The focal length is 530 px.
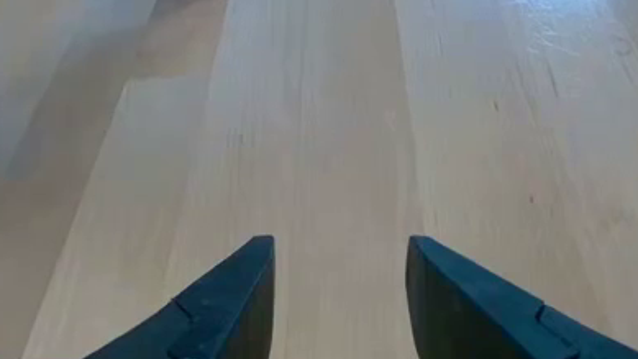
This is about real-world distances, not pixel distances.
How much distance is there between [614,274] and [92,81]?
0.810 ft

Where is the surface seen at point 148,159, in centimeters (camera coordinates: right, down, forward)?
(-7.4, -0.9, 22.8)

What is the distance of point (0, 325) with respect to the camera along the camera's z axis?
0.615ft

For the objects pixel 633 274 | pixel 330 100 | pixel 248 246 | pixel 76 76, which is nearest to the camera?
pixel 248 246

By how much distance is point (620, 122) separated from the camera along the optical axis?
19.6 cm

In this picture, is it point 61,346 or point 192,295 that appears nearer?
point 192,295

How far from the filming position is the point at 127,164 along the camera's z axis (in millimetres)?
228

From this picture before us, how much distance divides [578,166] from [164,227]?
0.151 metres

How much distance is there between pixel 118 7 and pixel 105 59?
0.052m

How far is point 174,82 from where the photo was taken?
25.8 cm

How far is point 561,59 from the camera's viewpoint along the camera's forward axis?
0.220m

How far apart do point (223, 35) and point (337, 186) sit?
122mm

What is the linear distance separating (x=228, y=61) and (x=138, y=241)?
4.11 inches

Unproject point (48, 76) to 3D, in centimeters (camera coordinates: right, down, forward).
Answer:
(-14.8, -5.7, 28.2)

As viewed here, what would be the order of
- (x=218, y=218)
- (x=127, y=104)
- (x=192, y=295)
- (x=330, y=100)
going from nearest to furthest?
(x=192, y=295)
(x=218, y=218)
(x=330, y=100)
(x=127, y=104)

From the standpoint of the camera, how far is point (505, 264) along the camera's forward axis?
170 mm

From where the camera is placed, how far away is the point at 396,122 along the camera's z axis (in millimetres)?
215

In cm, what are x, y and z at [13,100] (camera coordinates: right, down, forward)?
(-16.3, -4.2, 27.4)

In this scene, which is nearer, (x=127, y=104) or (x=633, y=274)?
(x=633, y=274)

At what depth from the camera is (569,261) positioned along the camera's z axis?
0.166 m

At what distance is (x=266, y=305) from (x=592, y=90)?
17.3cm

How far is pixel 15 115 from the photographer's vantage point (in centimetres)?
26.5

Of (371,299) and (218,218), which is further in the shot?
(218,218)
